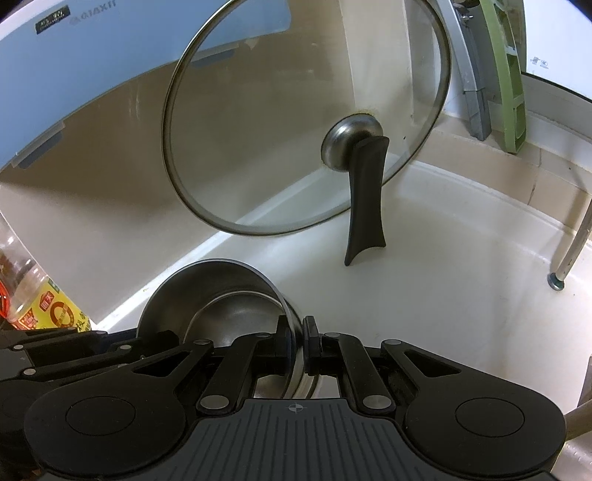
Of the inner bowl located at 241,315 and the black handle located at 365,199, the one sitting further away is the black handle.
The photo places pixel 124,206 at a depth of 24 cm.
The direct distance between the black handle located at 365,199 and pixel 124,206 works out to 24 cm.
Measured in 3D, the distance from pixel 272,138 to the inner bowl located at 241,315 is 23 cm.
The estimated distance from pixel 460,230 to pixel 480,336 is 16 cm.
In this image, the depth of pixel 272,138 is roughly 32 cm.
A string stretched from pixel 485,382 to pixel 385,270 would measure 27 cm.
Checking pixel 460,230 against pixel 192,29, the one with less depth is pixel 192,29.
